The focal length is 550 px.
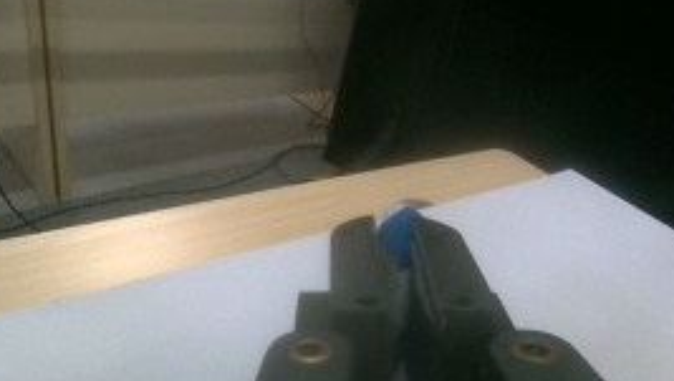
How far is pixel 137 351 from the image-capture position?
1.032 feet

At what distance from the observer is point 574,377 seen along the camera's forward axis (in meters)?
0.064

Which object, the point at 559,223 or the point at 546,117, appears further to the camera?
the point at 546,117

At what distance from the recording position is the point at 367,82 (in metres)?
1.596

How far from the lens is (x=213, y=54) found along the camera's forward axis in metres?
1.595

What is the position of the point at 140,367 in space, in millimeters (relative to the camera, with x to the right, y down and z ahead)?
(-112, 101, 306)

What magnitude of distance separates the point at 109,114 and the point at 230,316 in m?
1.290

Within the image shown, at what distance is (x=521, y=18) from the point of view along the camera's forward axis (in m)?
1.384

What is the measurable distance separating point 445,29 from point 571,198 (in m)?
1.006

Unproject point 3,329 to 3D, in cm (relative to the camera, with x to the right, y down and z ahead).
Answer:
(-19.1, 7.9, 30.7)

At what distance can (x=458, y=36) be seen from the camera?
60.93 inches

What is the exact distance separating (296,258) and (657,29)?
39.91 inches

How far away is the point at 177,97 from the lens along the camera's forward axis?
1593mm

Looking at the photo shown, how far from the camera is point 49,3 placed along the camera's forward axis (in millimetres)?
1255

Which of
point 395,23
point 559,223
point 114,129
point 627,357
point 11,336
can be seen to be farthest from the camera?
point 114,129

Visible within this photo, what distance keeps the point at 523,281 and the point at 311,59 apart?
58.43 inches

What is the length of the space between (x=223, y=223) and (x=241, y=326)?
14.7 cm

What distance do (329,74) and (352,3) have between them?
0.791 feet

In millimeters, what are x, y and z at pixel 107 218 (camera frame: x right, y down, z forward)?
(-622, 77, 1483)

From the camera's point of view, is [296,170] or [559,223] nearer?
[559,223]

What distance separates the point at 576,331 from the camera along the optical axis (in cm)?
41.6

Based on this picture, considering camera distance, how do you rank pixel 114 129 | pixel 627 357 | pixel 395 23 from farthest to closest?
pixel 114 129 > pixel 395 23 > pixel 627 357

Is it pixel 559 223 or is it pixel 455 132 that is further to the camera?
pixel 455 132
